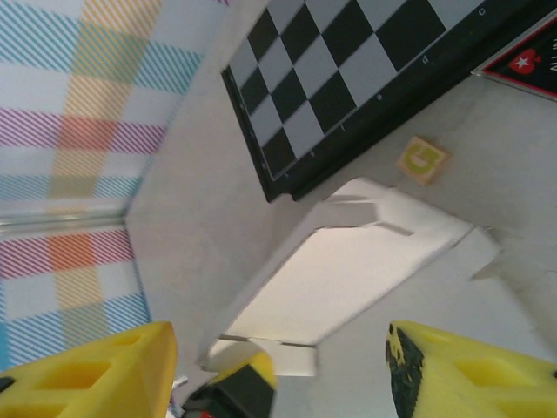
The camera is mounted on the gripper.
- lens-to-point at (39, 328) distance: 682 mm
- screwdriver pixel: can't see any screwdriver
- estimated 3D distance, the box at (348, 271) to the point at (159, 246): 518 mm
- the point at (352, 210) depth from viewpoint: 200 mm
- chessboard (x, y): (348, 69)
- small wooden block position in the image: (424, 159)
